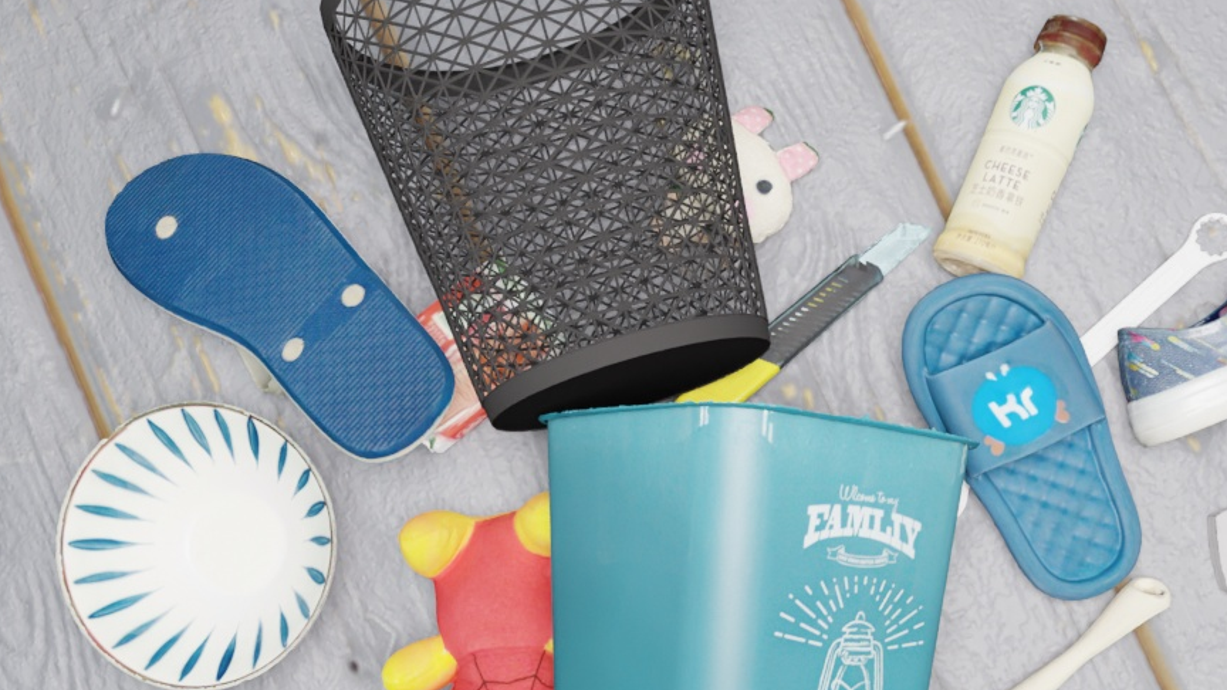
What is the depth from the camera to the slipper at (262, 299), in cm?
82.7
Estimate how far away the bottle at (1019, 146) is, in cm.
79.2
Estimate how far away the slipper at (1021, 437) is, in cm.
77.4
